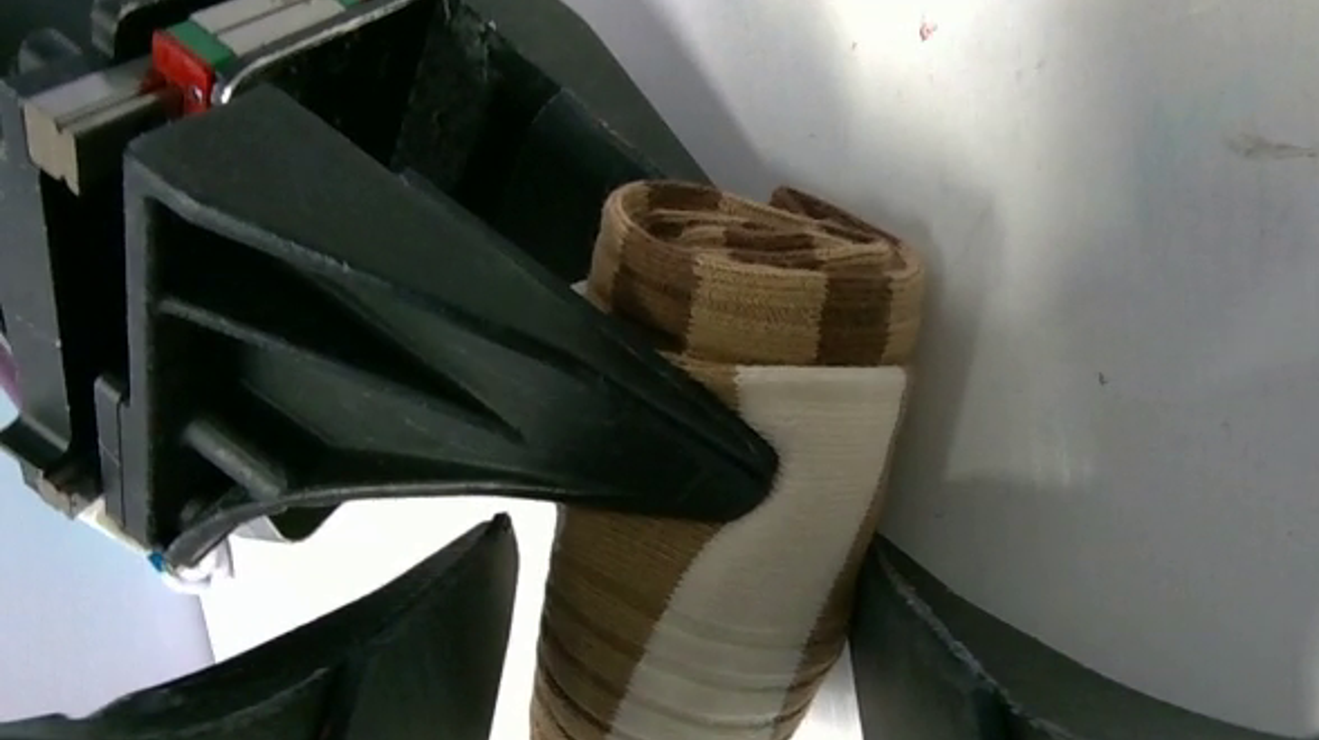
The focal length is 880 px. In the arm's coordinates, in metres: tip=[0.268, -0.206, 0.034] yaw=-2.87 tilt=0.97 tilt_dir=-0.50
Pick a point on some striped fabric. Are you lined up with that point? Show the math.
Striped fabric: at (689, 642)
Going straight down, the gripper lands at: (679, 545)
Error right in the picture ~ 0.022 m
Error up in the picture ~ -0.003 m
Picture right, in the arm's axes = (cos(yaw), sin(yaw)) = (cos(-2.87), sin(-2.87)) = (-0.963, -0.268)
Picture up, in the arm's axes = (-sin(yaw), cos(yaw)) = (0.268, -0.963)
Move = error right * picture right + error up * picture up = 0.022 * (-0.963, -0.268) + (-0.003) * (0.268, -0.963) = (-0.022, -0.003) m
Target = tip + move = (0.268, -0.206) + (-0.022, -0.003) = (0.246, -0.209) m
Distance to move = sqrt((-0.022)**2 + (-0.003)**2) = 0.022 m
Lined up (within 0.02 m)? 0.022 >= 0.02, so no
